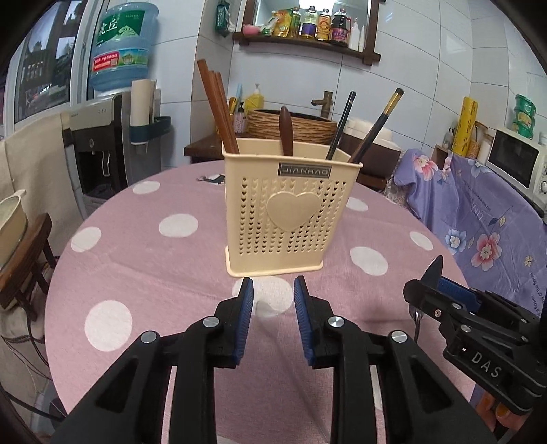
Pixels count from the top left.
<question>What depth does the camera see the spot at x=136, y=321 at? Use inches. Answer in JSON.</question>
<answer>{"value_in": 7.0}</answer>
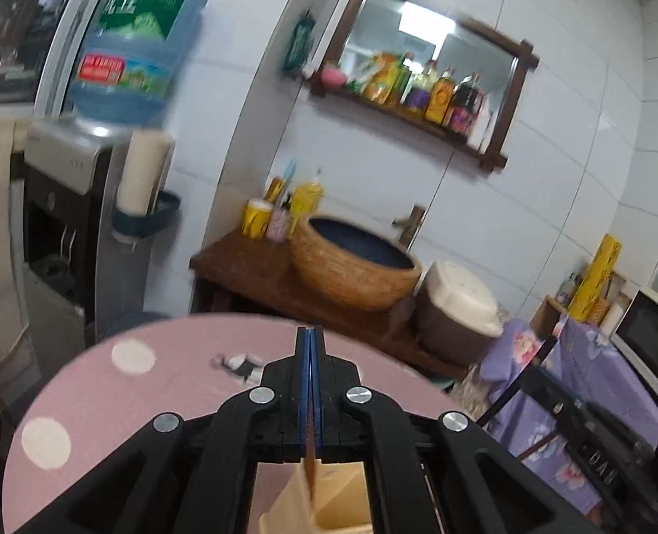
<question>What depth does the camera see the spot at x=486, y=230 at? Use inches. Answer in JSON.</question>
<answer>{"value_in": 41.7}</answer>
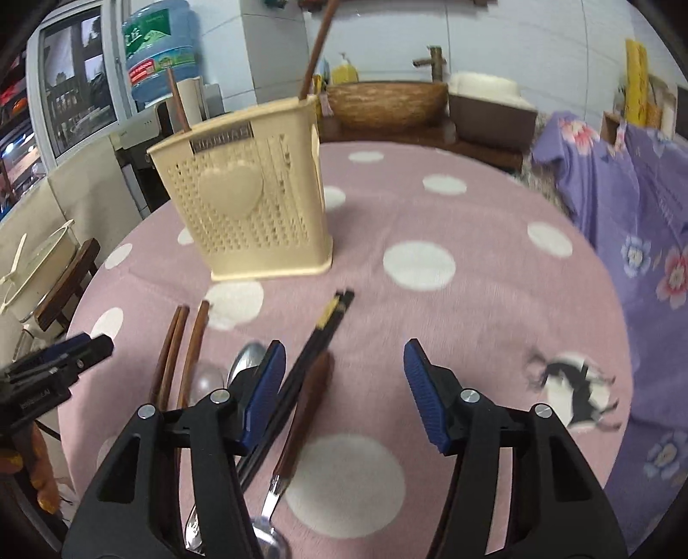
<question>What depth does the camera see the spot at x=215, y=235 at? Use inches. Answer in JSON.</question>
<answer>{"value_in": 8.8}</answer>
